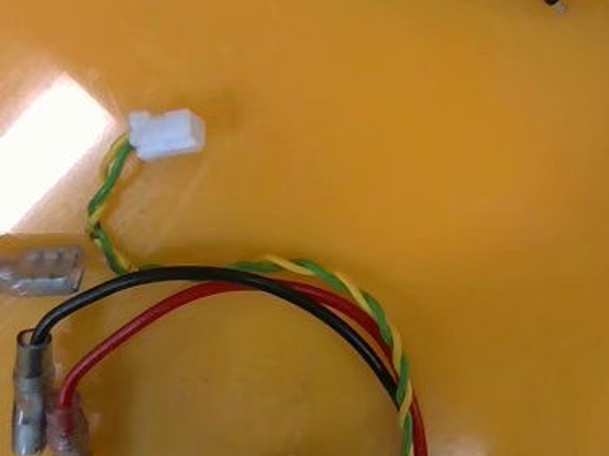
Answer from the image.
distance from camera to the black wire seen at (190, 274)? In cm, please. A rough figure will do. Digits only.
9
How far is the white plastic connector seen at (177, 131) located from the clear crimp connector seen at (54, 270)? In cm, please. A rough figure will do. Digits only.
3
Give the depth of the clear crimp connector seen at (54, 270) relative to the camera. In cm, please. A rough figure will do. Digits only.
9
